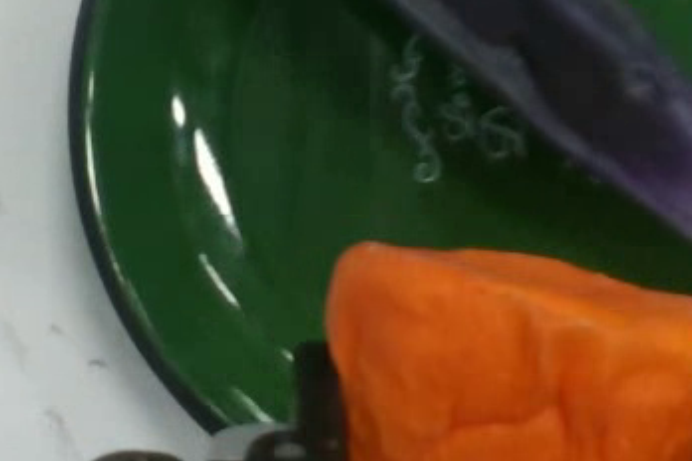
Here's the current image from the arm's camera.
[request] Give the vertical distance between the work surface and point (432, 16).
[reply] Approx. 4 centimeters.
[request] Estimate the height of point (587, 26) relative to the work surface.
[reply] Approx. 4 centimeters.
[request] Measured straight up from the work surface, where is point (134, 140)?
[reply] Approx. 2 centimeters.
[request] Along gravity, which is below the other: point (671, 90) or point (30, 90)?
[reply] Point (30, 90).
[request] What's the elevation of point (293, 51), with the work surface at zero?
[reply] Approx. 0 centimeters.
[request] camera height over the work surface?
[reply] Approx. 32 centimeters.
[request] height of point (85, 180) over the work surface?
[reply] Approx. 3 centimeters.
